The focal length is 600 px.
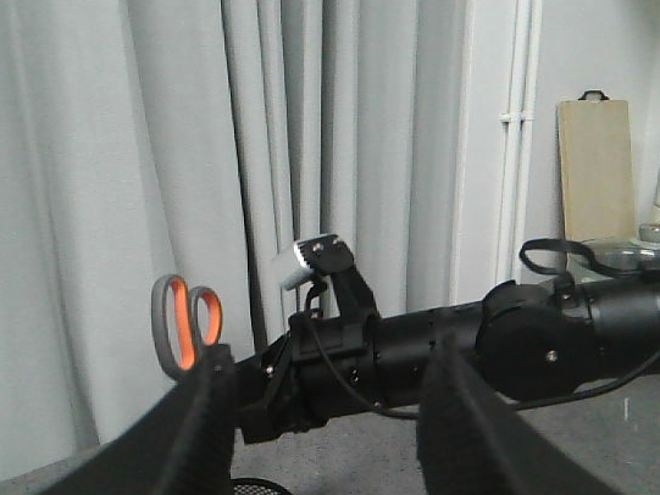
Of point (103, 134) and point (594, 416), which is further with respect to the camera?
point (594, 416)

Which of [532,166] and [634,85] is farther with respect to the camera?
[634,85]

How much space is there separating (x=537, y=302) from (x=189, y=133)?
50.1cm

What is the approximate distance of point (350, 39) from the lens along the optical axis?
2.639 feet

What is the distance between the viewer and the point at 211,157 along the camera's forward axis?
0.734 meters

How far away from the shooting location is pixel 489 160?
1.071 meters

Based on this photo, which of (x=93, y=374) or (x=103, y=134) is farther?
(x=93, y=374)

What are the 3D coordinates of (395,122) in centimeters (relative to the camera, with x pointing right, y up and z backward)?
(10.0, 18.9, -90.0)

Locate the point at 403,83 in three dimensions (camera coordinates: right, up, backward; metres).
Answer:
(0.109, 0.245, -0.886)

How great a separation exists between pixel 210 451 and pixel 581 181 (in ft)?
4.101

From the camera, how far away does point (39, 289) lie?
62.2 cm

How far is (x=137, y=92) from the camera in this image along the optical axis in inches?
24.50

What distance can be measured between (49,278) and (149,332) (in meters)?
0.121

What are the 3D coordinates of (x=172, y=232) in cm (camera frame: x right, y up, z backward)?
(-19.0, 1.9, -72.6)

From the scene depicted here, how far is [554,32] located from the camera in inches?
43.41

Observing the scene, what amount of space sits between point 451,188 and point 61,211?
636 mm

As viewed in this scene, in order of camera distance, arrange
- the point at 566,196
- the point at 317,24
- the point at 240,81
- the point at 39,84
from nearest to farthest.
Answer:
the point at 39,84
the point at 240,81
the point at 317,24
the point at 566,196

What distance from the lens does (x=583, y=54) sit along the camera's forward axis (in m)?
1.177

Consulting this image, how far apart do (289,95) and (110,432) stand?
18.44 inches

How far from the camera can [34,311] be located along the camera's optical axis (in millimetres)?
619

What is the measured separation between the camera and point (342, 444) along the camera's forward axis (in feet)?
2.291

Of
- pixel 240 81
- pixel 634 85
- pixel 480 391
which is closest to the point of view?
pixel 480 391

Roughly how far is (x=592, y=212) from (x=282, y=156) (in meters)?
0.756
